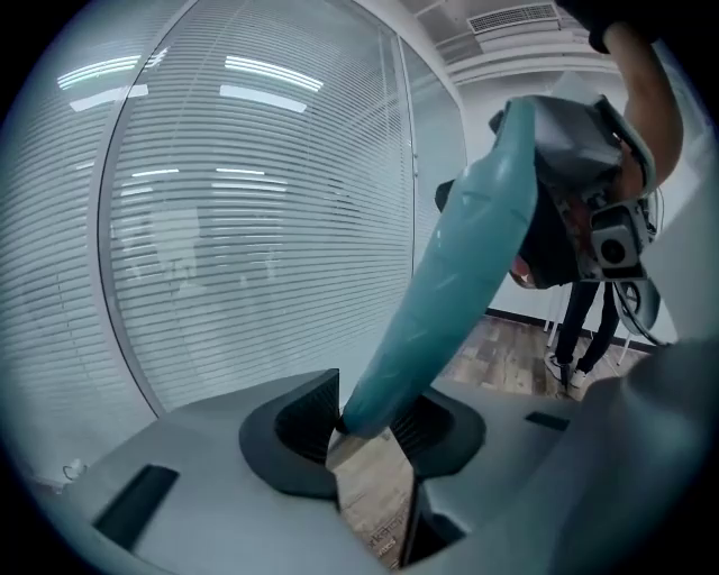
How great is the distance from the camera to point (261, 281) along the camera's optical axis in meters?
0.413

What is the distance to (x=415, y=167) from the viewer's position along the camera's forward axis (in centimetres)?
77.1

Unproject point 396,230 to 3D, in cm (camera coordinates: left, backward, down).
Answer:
(-15.6, -73.0, -25.2)

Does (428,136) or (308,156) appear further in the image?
(428,136)

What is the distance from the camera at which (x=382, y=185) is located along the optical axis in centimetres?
63.7

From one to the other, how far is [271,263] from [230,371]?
32.7 centimetres

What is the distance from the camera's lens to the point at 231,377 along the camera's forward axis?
0.379 meters

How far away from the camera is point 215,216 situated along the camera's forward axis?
311 millimetres

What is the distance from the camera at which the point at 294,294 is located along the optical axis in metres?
0.481

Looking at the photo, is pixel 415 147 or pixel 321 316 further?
pixel 415 147

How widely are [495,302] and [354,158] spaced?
186.7 cm

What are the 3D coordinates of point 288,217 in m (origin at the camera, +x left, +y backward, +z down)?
(0.204, -0.433, -0.195)

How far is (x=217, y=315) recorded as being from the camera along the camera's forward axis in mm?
349

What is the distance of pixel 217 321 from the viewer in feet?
1.148

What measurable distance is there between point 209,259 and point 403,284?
0.764m

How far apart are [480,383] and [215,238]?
1.258 m

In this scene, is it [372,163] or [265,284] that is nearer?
[265,284]

